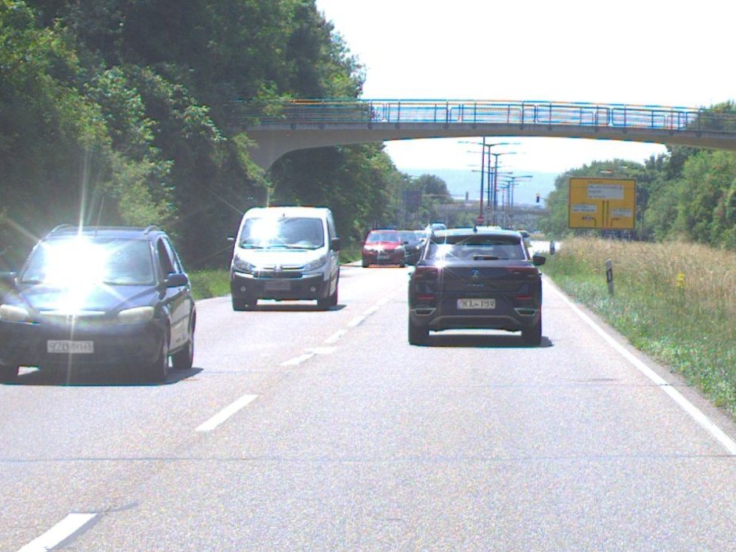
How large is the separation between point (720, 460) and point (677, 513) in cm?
320

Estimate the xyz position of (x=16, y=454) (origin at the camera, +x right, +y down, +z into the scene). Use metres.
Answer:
(-2.34, 1.18, 18.04)

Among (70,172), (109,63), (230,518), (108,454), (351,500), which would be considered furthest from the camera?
(109,63)

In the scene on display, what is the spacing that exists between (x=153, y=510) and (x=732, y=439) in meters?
6.09

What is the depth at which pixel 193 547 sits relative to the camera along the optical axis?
12866 millimetres

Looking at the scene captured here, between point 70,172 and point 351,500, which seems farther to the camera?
point 70,172

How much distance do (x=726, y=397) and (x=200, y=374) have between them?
5887mm

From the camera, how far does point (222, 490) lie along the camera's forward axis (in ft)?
51.3

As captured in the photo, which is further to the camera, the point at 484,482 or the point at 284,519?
the point at 484,482

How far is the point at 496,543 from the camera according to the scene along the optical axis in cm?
1308

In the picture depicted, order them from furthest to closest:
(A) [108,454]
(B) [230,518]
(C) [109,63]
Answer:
(C) [109,63] → (A) [108,454] → (B) [230,518]

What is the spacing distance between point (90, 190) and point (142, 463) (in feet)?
156

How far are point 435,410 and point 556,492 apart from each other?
6.69 meters

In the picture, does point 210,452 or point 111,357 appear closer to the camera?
point 210,452

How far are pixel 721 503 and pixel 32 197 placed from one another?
4409 centimetres

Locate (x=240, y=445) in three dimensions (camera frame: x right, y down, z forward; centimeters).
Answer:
(-88, 118, 1880)

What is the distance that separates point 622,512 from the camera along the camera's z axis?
1455 cm

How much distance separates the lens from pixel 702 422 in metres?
21.0

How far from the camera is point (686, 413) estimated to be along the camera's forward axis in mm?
21926

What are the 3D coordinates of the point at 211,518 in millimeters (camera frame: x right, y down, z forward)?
(-820, 1268, 14174)

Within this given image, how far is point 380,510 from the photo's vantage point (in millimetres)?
14656

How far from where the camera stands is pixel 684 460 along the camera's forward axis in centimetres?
1764

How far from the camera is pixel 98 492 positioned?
15519 mm
